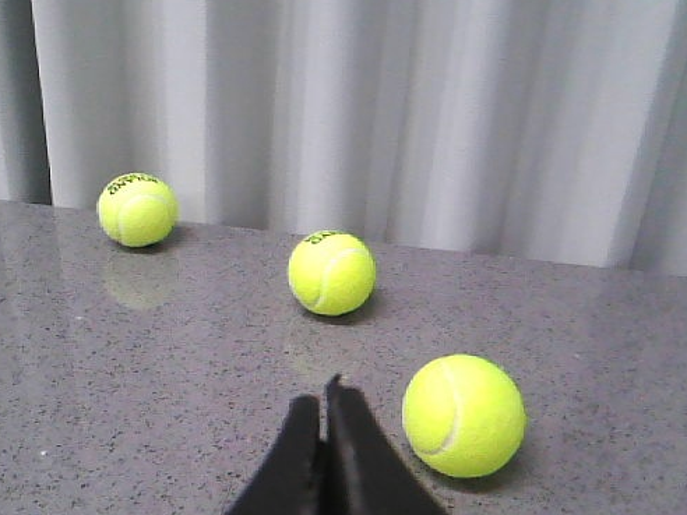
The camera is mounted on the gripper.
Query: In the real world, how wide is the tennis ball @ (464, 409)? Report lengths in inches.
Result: Approximately 2.6 inches
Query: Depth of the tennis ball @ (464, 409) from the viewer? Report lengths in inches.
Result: Approximately 14.0 inches
